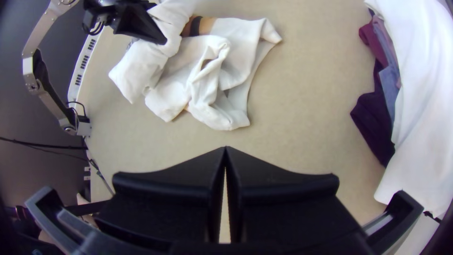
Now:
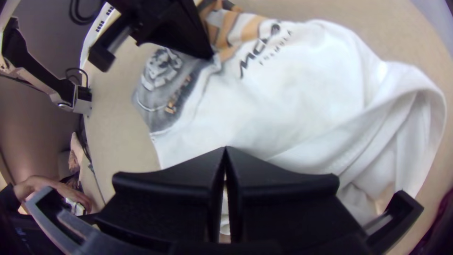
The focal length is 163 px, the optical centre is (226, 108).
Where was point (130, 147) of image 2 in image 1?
[126, 120]
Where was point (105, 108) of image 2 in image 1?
[103, 115]
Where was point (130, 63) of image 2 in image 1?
hidden
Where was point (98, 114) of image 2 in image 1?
[98, 125]
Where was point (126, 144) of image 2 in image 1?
[122, 122]
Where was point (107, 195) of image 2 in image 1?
hidden
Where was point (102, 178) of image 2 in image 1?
[109, 172]
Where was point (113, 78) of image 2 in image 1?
[105, 92]
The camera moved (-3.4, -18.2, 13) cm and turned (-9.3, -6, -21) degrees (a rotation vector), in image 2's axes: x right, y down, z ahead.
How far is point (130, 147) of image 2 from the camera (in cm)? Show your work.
Match in image 1: (126, 120)
Lens distortion: too large to triangulate
Depth ≈ 24.3 cm
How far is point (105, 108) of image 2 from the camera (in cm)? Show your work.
Match in image 1: (103, 115)
Lens distortion: too large to triangulate
Depth ≈ 30.9 cm
